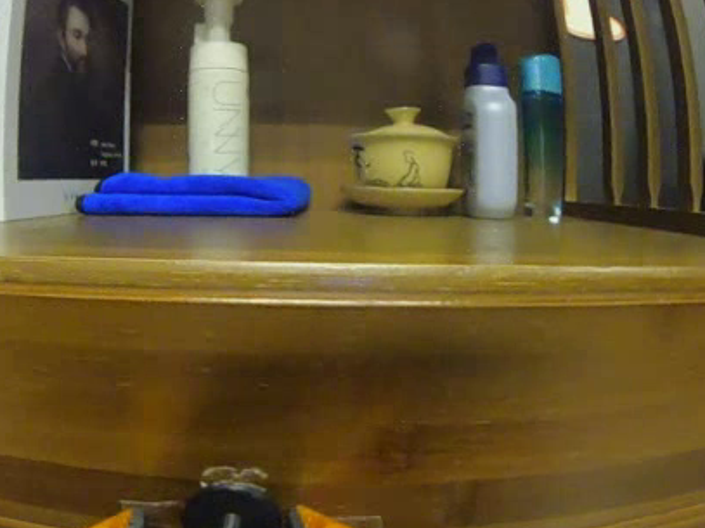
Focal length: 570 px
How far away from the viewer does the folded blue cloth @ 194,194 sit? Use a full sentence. Along the camera's viewing axis, the folded blue cloth @ 194,194 is 34.2 cm out.
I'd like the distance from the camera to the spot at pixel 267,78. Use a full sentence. Seen from the camera, the spot at pixel 267,78 lies at a depth of 49.4 cm.
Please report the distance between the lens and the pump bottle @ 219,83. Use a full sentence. The pump bottle @ 219,83 has a depth from the camera of 38.2 cm.
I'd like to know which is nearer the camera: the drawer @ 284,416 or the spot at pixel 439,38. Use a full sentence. Of the drawer @ 284,416 and the spot at pixel 439,38, nearest the camera position is the drawer @ 284,416.
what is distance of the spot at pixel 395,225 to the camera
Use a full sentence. In this image, the depth of the spot at pixel 395,225 is roughly 30.4 cm.
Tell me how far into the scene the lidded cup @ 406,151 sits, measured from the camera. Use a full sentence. The camera is separated from the lidded cup @ 406,151 by 38.0 cm.
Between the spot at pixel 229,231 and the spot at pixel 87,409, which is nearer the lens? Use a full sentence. Between the spot at pixel 87,409 and the spot at pixel 229,231, the one closer to the camera is the spot at pixel 87,409.
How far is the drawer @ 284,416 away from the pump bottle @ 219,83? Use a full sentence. Measured in 3D, the distance from the drawer @ 284,416 to the pump bottle @ 219,83 is 31.8 cm.
